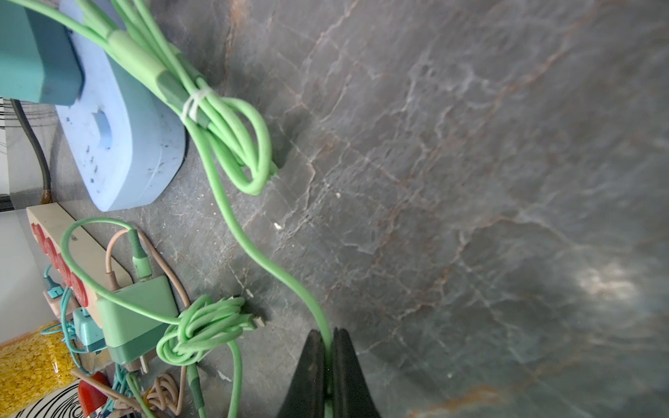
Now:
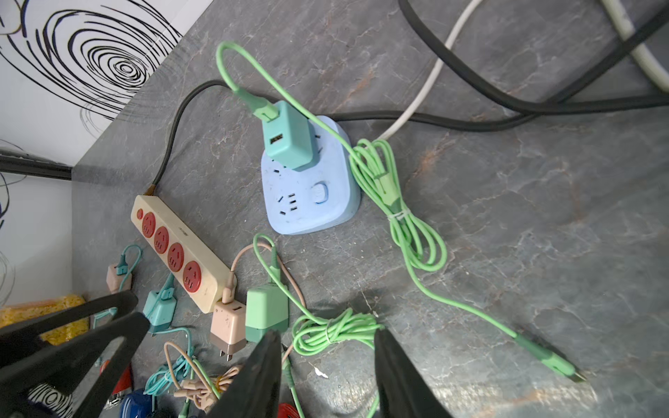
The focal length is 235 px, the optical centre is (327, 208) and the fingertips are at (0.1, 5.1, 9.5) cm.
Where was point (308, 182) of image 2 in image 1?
[89, 118]
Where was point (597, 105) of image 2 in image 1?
out of view
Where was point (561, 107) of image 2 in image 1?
out of view
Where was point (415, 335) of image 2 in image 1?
[297, 315]
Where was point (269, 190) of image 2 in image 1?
[74, 152]
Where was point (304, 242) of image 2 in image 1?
[161, 213]
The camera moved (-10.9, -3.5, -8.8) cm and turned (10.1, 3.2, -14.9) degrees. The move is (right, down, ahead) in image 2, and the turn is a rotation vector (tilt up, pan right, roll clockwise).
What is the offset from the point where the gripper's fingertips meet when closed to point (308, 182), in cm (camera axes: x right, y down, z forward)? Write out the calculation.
Same point in image 1: (89, 118)
Lens distortion: small
Corrected for the turn = (89, 118) rotated by (-10.1, -3.2, 14.9) degrees = (106, 102)
Disparity in x = 106 - 308 = -202 px
Pixels from centre = 106 - 327 = -221 px
Depth = (focal length · move right - pixels from centre · move ahead) / disparity = (235 · (-10.9) - (-221) · (-8.8)) / (-202) = (-2561.5 - 1944.8) / (-202) = -4506.3 / (-202) = 22.3 cm
Right of the camera ≈ -1.8 cm
Down from the camera ≈ -2.2 cm
From the fingertips = (right, down, depth) - fingertips = (-1.8, -2.2, 22.3) - (0.1, 5.1, 9.5) = (-1.9, -7.3, 12.8) cm
Between the fingers? no
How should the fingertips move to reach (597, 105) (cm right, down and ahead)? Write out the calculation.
Same point in image 1: out of view, so can't triangulate
Depth by eye ≈ 14.1 cm
Right of the camera ≈ 16.3 cm
Down from the camera ≈ -5.7 cm
From the fingertips = (right, down, depth) - fingertips = (16.3, -5.7, 14.1) - (0.1, 5.1, 9.5) = (16.2, -10.8, 4.6) cm
Between the fingers? no
